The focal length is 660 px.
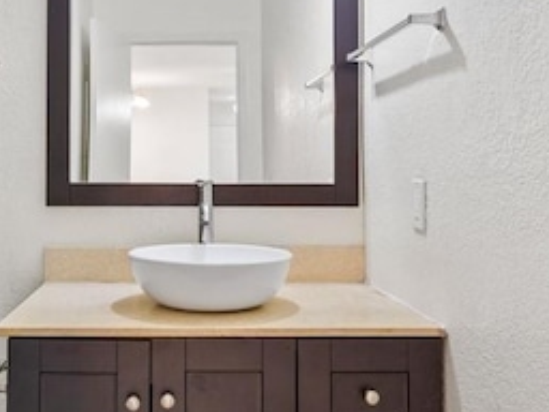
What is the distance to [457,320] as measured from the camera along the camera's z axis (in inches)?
51.7

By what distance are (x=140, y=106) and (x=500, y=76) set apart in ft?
3.46

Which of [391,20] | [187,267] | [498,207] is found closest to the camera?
[498,207]

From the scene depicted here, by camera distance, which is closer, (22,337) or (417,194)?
(22,337)

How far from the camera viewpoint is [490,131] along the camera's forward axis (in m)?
1.20

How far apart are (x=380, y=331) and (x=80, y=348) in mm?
603

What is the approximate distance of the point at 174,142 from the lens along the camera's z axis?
1914 mm

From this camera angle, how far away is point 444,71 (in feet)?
4.59

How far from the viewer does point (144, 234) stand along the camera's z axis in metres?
1.90

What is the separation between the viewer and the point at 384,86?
5.88 ft

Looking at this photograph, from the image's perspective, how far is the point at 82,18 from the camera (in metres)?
1.91

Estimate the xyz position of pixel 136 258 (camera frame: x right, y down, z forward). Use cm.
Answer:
(-31, 12, 146)

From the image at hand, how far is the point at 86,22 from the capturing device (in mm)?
1913

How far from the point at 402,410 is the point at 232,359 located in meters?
0.36

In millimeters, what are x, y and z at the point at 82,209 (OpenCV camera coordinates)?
(-563, 9, 1874)

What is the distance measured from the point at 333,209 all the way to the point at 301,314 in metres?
0.58

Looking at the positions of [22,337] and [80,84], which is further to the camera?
[80,84]

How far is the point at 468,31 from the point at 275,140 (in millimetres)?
778

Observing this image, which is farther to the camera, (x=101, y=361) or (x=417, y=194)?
(x=417, y=194)

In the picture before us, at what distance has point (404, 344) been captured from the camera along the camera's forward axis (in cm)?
137

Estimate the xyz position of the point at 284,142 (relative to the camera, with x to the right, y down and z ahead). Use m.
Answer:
(0.02, -0.18, 1.98)

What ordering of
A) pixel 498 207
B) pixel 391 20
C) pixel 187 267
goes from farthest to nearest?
pixel 391 20
pixel 187 267
pixel 498 207

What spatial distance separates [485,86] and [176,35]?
3.33 ft
